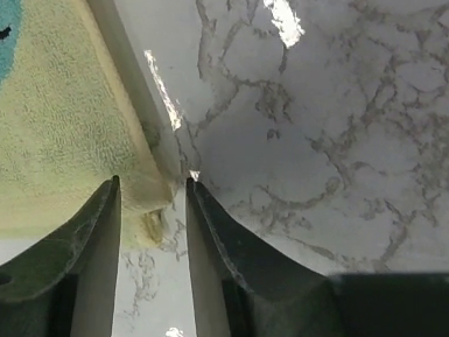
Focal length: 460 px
- Which side of the fingers is the yellow towel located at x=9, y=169 on, and how far over?
- Left: 6.1cm.
- how far do the fingers have to go forward to get to the yellow towel
- 3.1cm.
